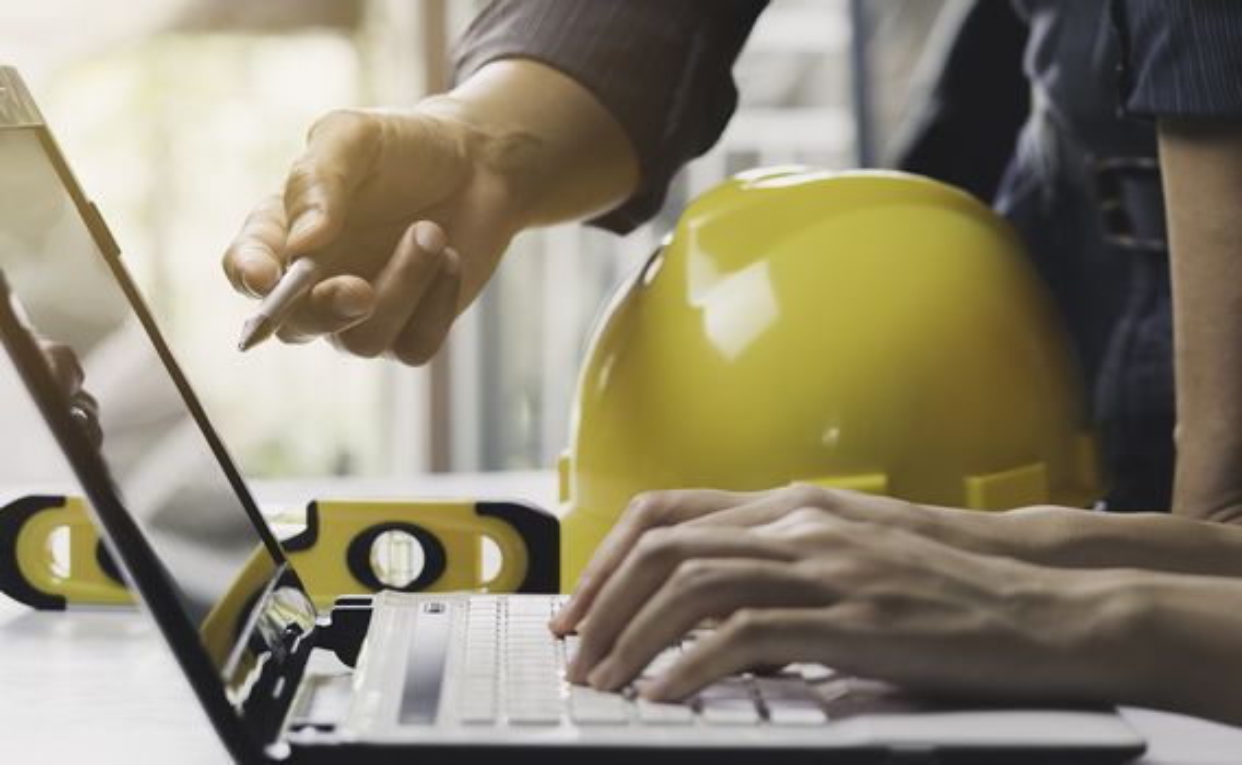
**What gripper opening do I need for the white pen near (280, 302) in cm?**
around 1.2 cm

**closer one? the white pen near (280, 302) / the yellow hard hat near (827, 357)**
the white pen

